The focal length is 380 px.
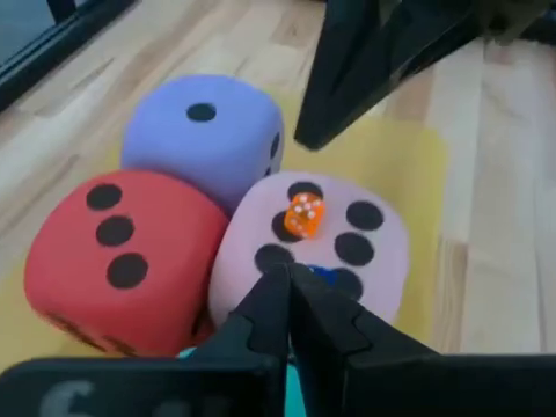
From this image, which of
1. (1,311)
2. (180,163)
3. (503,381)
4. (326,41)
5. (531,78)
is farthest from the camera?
(531,78)

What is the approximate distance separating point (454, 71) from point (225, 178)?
307 mm

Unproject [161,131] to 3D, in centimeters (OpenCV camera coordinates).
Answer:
(-6.4, -4.2, 20.1)

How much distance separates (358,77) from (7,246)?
0.836 ft

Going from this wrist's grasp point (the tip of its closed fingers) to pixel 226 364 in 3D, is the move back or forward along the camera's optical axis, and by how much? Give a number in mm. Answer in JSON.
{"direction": "back", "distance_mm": 75}

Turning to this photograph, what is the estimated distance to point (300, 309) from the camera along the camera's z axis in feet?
0.281

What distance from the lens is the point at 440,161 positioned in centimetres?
31.1

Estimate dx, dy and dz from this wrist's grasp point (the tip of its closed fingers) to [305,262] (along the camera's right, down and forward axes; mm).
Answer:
(7, 2, 47)

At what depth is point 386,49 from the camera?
115 millimetres

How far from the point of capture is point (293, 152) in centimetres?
30.8

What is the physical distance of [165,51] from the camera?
38.8cm

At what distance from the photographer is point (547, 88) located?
0.374 meters

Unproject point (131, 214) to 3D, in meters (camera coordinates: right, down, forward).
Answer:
(-0.067, 0.003, 0.167)

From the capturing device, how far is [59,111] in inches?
12.88

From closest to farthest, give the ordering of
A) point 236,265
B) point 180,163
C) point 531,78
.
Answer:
1. point 236,265
2. point 180,163
3. point 531,78

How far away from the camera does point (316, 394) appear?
0.250ft

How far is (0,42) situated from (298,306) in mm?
2439

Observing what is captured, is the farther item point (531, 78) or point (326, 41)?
point (531, 78)

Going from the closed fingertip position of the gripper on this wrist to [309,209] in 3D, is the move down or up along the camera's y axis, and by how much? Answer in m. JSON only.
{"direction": "up", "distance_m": 0.020}

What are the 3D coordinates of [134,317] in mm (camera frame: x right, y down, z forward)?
(-56, 43, 144)

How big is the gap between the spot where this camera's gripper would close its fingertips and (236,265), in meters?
0.053

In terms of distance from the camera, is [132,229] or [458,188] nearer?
[132,229]

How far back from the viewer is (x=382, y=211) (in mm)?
177

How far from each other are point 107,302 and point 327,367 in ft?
0.347

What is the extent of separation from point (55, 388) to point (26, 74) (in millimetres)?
406

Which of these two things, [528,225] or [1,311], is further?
[528,225]

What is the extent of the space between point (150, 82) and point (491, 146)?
0.312 m
